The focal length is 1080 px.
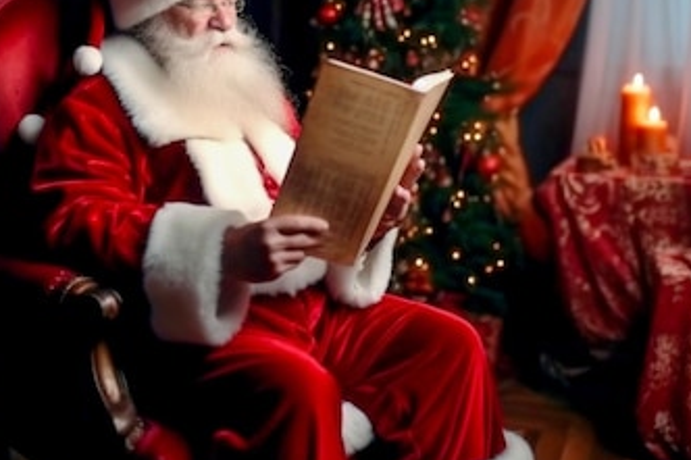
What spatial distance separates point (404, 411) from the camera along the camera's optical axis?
173cm

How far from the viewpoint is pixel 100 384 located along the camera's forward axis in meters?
1.54

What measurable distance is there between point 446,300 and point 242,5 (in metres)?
1.59

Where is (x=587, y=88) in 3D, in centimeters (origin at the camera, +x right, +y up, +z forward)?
(78, 46, 356)

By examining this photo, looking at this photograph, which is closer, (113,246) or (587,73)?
(113,246)

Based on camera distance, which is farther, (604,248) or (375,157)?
(604,248)

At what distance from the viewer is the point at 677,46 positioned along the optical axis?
3.45 metres

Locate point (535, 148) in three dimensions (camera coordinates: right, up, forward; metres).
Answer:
(0.66, 0.28, 3.81)

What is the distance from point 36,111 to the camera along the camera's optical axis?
1.97 meters

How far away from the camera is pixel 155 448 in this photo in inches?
60.1

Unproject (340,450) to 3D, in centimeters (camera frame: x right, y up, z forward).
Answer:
(-1, -31, 154)

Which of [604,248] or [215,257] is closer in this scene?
[215,257]

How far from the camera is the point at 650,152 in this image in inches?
127

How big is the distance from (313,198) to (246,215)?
9.1 inches

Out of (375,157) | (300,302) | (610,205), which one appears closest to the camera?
(375,157)

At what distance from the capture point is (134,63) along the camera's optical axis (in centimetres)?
190

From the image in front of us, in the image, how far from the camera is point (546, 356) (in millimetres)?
3474

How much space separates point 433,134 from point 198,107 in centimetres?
158

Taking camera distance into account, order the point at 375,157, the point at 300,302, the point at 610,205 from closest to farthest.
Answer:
the point at 375,157 < the point at 300,302 < the point at 610,205

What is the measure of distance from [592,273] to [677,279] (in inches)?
17.6

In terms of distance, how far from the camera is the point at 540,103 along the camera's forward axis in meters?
3.77

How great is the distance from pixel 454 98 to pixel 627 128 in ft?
1.69

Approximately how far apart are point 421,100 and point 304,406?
0.45 m
